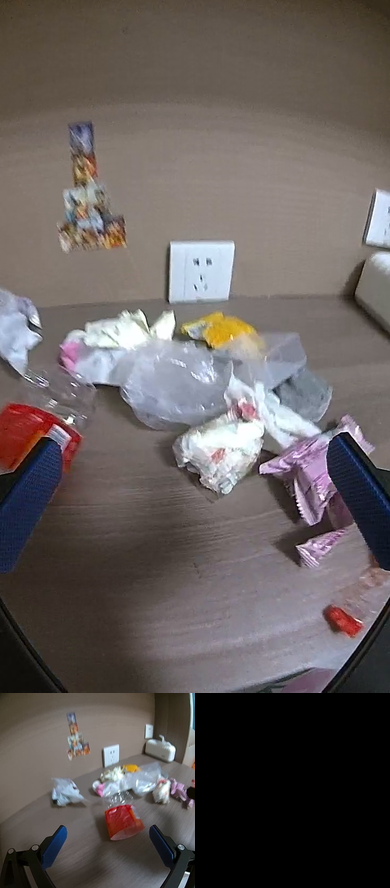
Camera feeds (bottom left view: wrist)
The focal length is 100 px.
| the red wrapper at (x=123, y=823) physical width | 0.066 m |
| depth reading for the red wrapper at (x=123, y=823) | 0.178 m |
